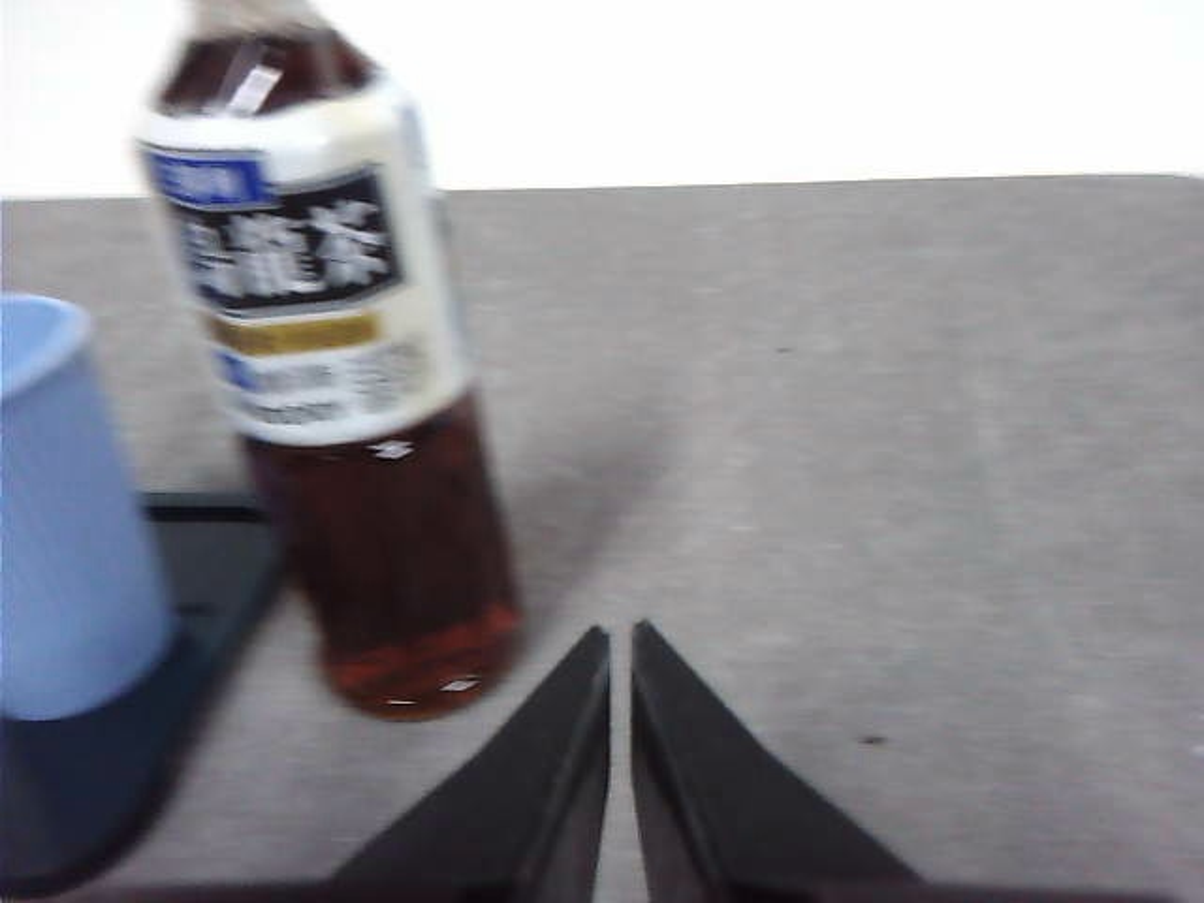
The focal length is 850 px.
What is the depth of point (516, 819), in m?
0.074
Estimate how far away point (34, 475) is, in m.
0.217
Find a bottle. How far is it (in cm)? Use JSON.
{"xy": [283, 145], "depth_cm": 16.5}
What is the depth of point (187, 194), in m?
0.169
